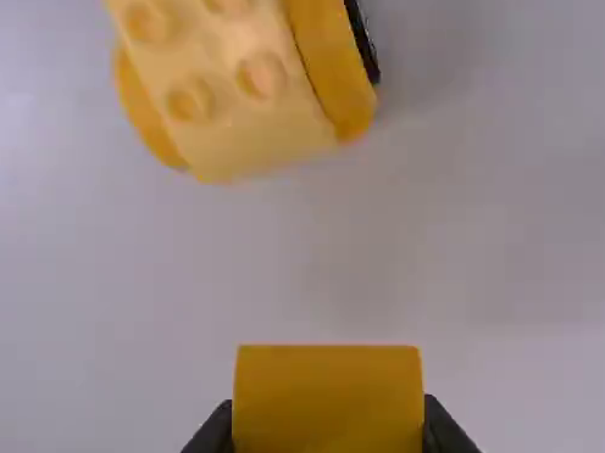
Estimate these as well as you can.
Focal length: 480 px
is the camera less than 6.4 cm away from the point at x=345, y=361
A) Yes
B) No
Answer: B)
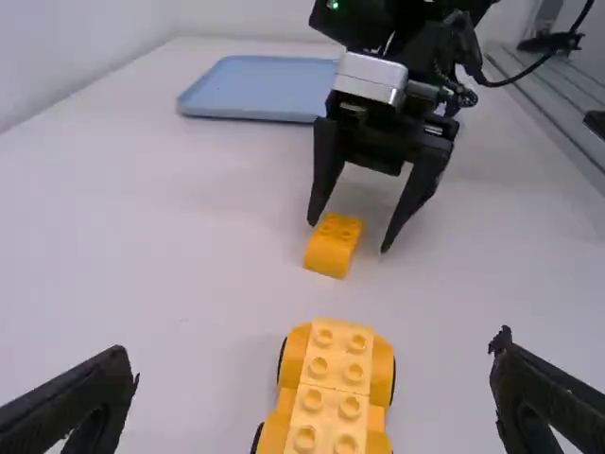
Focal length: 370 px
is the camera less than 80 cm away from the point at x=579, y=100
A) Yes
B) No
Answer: A)
